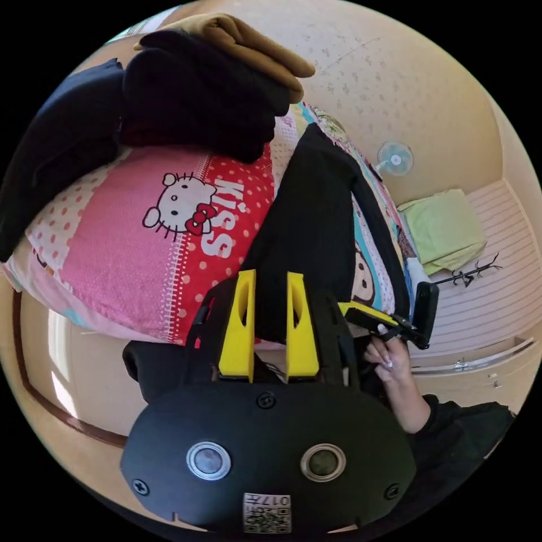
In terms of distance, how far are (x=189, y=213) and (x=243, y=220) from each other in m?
0.061

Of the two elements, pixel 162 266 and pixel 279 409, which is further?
pixel 162 266

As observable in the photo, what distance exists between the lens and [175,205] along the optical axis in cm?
13.7

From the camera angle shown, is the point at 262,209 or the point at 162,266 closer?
the point at 162,266

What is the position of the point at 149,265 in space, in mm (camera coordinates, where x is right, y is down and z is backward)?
(-109, -10, -114)

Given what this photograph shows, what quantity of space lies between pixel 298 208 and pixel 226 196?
116mm

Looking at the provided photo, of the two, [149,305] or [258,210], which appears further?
[258,210]

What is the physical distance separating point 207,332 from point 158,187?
0.164 m

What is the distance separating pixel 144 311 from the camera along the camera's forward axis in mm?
105

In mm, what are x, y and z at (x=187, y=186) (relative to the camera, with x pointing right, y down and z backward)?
(-99, -102, -148)

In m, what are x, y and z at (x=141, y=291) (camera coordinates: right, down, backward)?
(-0.112, 0.012, -0.107)

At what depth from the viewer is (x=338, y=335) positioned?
0.076 metres

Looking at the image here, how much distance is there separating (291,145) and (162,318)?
1.487 ft

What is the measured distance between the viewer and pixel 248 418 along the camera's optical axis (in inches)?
1.57

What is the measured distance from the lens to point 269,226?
19.6 centimetres

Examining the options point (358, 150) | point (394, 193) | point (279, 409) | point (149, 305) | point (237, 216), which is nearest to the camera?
point (279, 409)

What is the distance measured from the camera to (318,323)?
8.2cm

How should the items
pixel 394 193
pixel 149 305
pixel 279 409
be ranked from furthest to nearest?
pixel 394 193
pixel 149 305
pixel 279 409

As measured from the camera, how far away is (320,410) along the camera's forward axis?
0.042 meters

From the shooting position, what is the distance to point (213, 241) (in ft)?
0.491

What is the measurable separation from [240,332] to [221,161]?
226 millimetres

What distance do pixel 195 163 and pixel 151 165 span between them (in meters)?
0.057

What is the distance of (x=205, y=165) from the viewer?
0.168 meters
